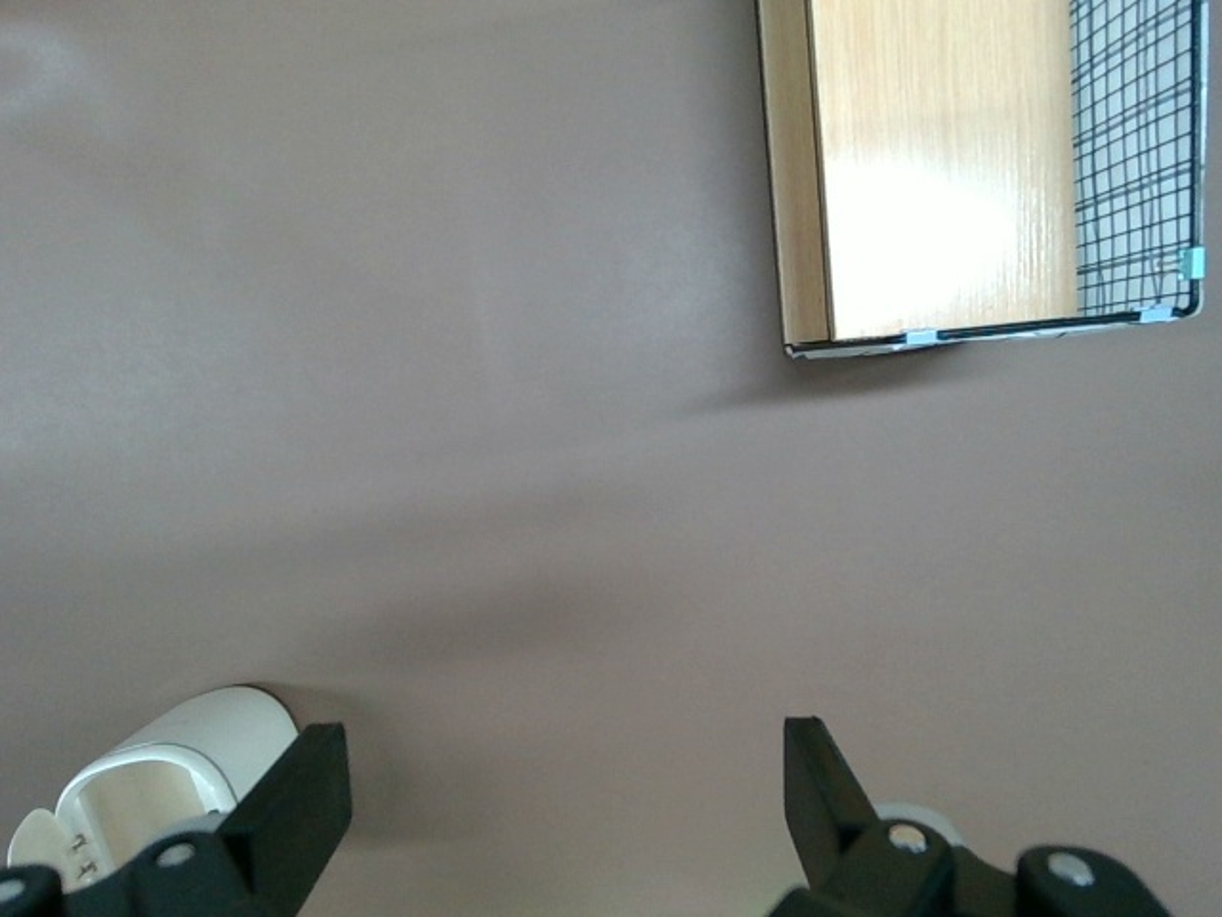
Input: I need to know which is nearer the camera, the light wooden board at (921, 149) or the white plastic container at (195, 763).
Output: the light wooden board
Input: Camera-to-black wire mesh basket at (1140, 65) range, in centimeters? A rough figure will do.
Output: 40 cm
